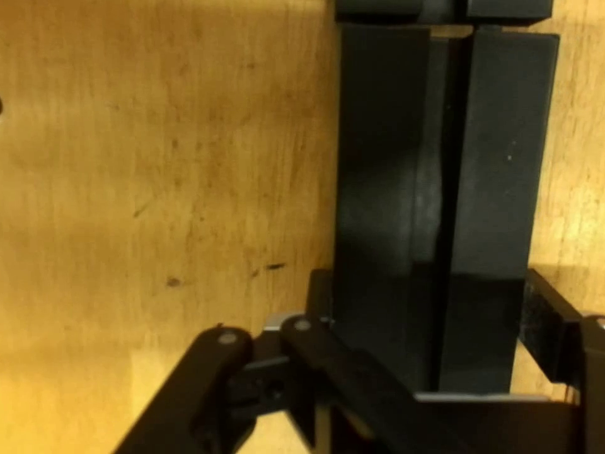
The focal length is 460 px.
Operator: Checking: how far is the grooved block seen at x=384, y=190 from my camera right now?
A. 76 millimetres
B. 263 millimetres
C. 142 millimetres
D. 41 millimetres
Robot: C
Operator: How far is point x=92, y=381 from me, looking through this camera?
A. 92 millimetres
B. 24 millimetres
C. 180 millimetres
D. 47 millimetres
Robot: C
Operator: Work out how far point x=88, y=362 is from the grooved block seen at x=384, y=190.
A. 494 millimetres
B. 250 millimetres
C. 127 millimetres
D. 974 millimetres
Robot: C
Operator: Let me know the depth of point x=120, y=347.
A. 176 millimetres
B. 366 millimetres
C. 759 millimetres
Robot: A
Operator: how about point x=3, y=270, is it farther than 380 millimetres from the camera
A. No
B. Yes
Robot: A
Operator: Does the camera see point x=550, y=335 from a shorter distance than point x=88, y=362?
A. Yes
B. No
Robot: A
